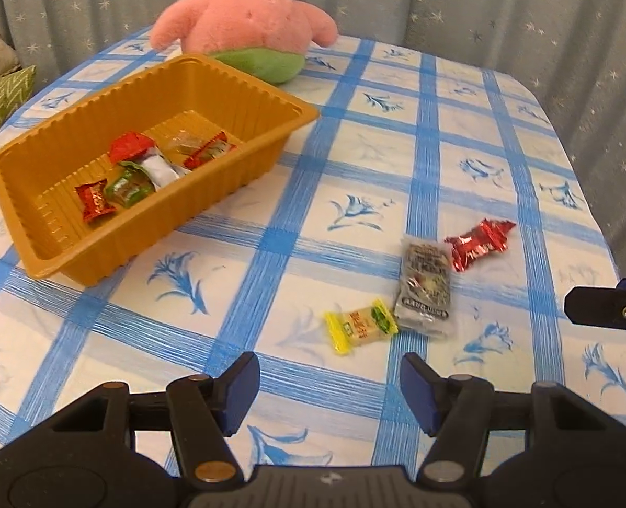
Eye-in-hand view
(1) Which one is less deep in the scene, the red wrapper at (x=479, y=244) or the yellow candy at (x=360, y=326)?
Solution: yellow candy
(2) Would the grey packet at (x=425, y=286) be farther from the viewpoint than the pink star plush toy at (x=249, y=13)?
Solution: No.
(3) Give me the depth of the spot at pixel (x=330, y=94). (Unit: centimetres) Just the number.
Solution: 49.5
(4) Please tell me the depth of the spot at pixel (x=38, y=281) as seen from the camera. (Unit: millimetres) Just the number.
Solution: 273
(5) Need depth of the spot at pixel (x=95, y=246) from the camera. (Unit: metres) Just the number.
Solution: 0.227
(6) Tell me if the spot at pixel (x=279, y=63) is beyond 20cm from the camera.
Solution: Yes.
